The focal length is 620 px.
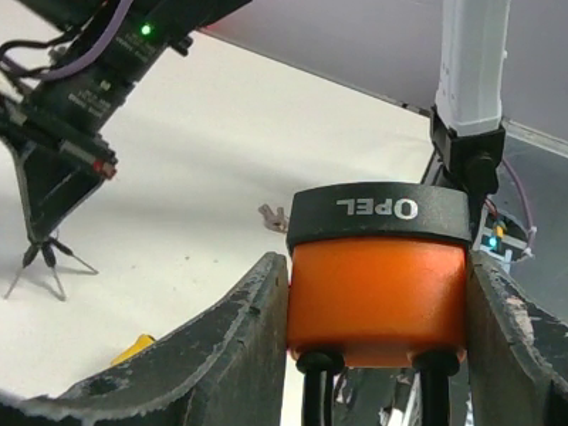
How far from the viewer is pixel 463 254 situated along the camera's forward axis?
0.144 m

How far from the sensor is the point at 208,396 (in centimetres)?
7.9

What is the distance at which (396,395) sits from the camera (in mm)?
536

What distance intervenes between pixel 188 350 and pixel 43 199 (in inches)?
18.69

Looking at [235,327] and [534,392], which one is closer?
[534,392]

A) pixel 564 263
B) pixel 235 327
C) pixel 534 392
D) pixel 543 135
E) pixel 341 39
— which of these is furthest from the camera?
pixel 341 39

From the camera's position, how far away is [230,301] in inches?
4.53

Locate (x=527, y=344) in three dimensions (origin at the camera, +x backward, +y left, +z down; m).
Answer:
(-0.086, -0.036, 0.019)

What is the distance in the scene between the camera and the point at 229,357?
0.296 ft

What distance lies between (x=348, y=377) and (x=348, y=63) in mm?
610

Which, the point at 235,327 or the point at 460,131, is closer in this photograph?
the point at 235,327

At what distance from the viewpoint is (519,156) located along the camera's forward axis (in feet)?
2.838

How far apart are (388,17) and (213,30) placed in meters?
0.317

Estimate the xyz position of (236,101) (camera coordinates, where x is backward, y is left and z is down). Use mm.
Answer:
(-854, 62, -153)

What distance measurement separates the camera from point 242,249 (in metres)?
0.646

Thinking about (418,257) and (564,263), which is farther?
(564,263)

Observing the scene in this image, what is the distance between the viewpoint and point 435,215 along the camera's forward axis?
0.144 metres

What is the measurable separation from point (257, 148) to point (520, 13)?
43.5cm

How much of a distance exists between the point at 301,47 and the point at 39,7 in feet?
2.001

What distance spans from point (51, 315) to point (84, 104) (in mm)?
184

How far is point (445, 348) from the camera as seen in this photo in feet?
0.438

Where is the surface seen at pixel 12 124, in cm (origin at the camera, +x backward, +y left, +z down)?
(-48.3, 19.5, -6.6)

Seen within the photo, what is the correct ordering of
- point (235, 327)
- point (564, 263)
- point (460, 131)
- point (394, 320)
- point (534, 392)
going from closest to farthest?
point (534, 392)
point (235, 327)
point (394, 320)
point (460, 131)
point (564, 263)
